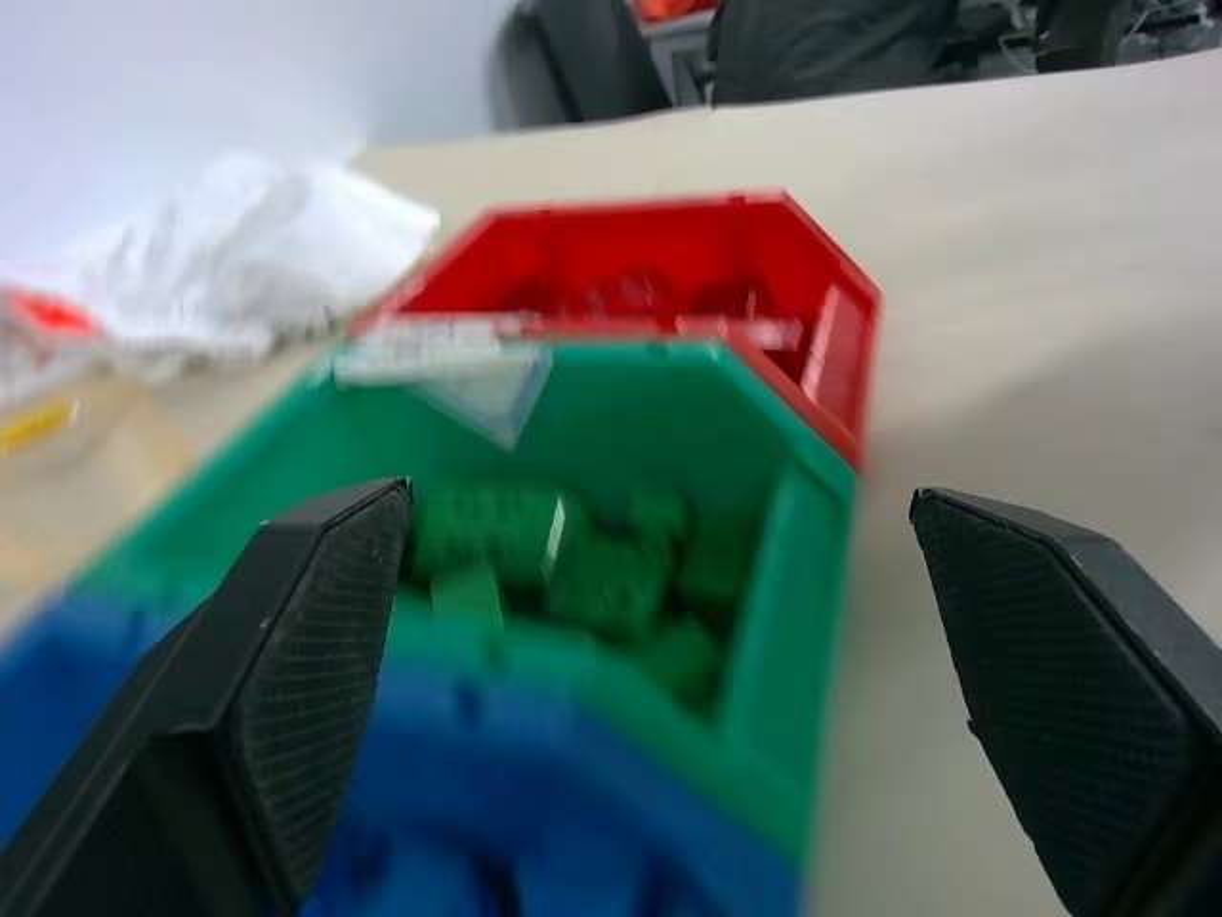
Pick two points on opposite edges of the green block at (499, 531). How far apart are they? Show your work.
Real size ≈ 3.1 cm
Endpoints: (496, 574), (504, 484)
Size in the image = √((504 - 496)² + (574 - 484)²) = 90 px
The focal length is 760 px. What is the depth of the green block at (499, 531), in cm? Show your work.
Distance = focal length × real size / size in the image = 760 × 3.1 / 90 = 26.2 cm
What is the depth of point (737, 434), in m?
0.227
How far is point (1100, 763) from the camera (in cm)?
6.5
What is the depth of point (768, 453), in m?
0.227
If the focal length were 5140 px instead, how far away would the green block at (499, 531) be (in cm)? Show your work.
Distance = focal length × real size / size in the image = 5140 × 3.1 / 90 = 177.0 cm
